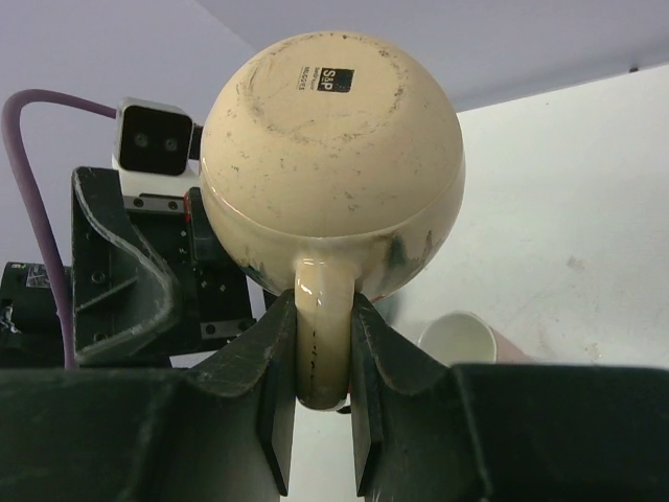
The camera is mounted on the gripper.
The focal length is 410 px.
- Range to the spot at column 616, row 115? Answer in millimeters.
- I'd say 485 mm.
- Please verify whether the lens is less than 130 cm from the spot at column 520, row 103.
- yes
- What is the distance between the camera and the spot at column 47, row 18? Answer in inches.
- The camera is 22.3 in from the spot at column 47, row 18.
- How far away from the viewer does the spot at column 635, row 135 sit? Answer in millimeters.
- The depth is 458 mm.
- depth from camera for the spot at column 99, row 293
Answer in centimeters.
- I'd estimate 19.8 cm.
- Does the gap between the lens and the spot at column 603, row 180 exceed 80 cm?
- no
